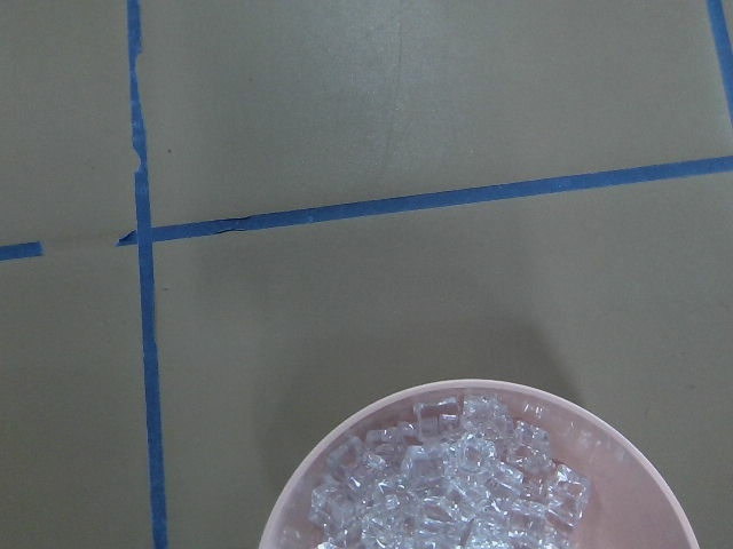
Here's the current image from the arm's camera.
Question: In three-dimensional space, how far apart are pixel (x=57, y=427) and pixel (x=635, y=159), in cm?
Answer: Somewhere around 42.2 centimeters.

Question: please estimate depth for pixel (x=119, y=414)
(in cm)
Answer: 34.8 centimeters from the camera.

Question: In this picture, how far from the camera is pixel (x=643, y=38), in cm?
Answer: 36.2 centimeters from the camera.

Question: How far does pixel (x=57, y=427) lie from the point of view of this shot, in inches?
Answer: Close to 13.7 inches.

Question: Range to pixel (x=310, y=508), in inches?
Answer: The depth is 11.1 inches.

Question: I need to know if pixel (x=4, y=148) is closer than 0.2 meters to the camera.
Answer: No

